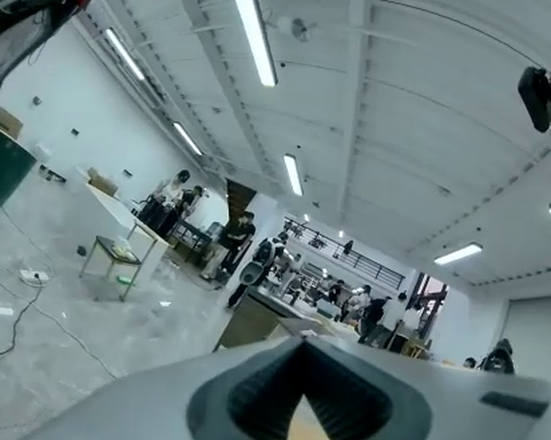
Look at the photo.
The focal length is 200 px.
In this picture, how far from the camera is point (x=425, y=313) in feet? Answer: 10.5 ft
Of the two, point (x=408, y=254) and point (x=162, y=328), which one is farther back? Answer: Point (x=408, y=254)
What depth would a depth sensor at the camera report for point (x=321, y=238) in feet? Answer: 13.0 ft
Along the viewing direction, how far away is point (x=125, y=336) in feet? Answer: 3.4 ft
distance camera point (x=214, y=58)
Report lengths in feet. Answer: 6.3 ft
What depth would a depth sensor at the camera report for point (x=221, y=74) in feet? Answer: 6.9 ft
